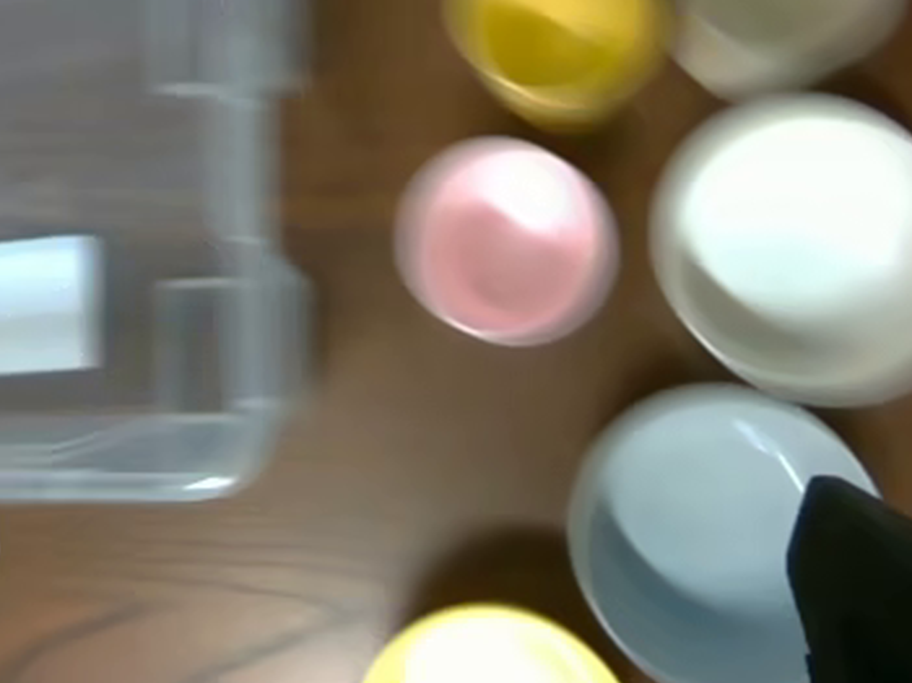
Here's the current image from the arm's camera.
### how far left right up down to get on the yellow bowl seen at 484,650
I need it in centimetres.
Right 4.8 cm; down 26.3 cm.

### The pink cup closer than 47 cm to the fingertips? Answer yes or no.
Yes.

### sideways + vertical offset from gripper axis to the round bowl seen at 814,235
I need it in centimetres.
Right 19.7 cm; down 8.9 cm.

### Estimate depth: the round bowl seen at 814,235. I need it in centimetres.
38.1 cm.

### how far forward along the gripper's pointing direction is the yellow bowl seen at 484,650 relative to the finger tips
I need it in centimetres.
19.8 cm.

